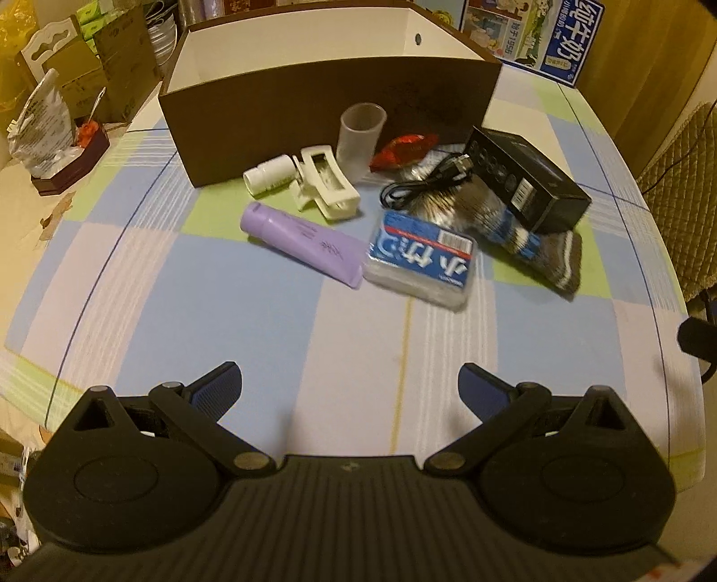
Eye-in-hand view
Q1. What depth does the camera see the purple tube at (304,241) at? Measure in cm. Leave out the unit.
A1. 26.7

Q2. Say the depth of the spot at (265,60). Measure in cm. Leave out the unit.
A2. 41.8

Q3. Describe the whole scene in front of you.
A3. You are looking down at a table with a checked cover in pale blue, green and white, with your black gripper at the bottom of the view. Small items, including a purple tube, a white plastic piece, a coiled black cable and a small black box, are grouped near an open box that is brown outside and white inside. Around the table there is some clutter on the left and a woven chair on the right.

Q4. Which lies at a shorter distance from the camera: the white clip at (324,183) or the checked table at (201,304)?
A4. checked table

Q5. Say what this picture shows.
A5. The picture shows a black gripper above a checked table holding an assortment of small household items in front of a large open brown box.

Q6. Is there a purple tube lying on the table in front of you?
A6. Yes, a purple tube is lying on the table.

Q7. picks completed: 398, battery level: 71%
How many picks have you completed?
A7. I have completed 398 picks.

